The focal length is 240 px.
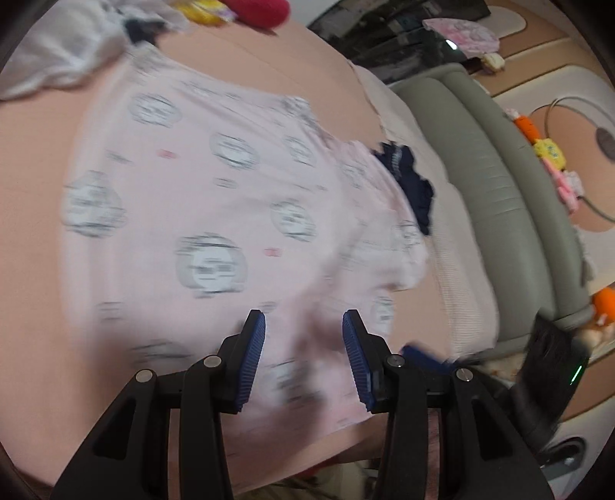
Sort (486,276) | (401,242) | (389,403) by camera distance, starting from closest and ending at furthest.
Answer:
(389,403) → (401,242) → (486,276)

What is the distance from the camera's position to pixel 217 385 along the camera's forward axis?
6.8cm

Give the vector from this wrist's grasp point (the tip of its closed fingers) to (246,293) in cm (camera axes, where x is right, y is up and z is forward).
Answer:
(-3.5, 1.1, 1.2)

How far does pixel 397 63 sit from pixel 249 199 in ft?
7.103

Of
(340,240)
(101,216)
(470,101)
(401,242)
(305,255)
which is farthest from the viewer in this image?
(470,101)

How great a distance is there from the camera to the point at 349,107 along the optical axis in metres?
0.476

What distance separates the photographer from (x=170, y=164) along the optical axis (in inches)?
5.22

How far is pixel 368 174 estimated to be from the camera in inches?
14.09

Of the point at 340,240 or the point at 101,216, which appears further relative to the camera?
the point at 340,240

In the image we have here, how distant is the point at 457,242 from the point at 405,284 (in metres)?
0.370

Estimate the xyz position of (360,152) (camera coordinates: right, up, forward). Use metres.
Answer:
(0.093, 0.168, 0.353)

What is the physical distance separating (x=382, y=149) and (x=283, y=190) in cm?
32.5

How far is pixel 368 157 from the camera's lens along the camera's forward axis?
359 millimetres

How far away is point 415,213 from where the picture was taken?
44.1 centimetres

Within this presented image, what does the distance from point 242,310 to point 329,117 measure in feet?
1.184

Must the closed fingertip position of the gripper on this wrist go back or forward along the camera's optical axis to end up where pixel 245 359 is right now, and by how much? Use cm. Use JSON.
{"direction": "back", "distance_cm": 4.8}

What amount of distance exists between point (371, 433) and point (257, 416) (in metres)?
0.136

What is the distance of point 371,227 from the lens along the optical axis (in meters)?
0.300

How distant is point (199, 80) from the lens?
17.4 cm

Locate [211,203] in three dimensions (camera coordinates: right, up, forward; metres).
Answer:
(-0.061, 0.034, 0.146)

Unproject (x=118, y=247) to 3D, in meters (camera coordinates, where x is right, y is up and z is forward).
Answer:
(-0.098, 0.004, 0.098)

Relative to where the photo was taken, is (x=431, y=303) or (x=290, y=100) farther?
(x=431, y=303)

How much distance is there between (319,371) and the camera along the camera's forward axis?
15.7 centimetres

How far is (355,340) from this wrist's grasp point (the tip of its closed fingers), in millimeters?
41

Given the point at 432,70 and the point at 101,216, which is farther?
the point at 432,70

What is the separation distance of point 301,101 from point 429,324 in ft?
1.309

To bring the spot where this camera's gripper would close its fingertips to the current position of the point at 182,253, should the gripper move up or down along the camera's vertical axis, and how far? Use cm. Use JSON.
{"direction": "up", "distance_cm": 3.6}
